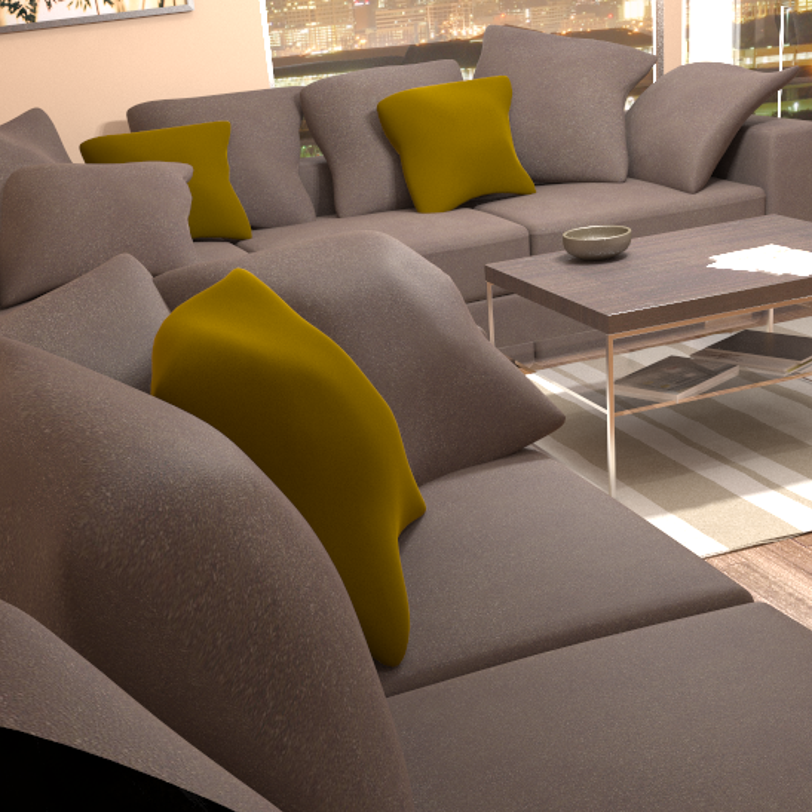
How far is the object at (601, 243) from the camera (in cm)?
428.6
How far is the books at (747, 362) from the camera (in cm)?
411.9
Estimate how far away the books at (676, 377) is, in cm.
399.3
